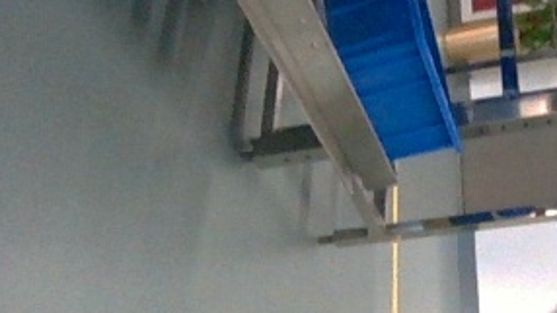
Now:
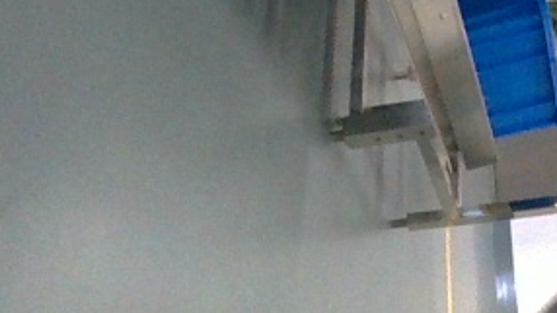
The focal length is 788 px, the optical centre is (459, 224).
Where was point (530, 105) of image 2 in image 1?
[421, 128]
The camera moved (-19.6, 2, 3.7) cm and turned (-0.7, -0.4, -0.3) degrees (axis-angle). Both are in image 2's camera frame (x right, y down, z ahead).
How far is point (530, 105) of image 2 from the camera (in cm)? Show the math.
In image 1: (421, 128)
Lens distortion: small
Without the rotation = (421, 128) rotated by (0.7, 0.4, 0.3) degrees = (427, 118)
Parallax in x = 427 - 530 = -103 px
Pixels from centre = 427 - 459 = -32 px
Depth = (focal length * move right - pixels from centre * move ahead) / parallax = (788 * (-19.6) - (-32) * 3.7) / (-103) = (-15444.8 - (-118.4)) / (-103) = -15326.4 / (-103) = 148.8 cm
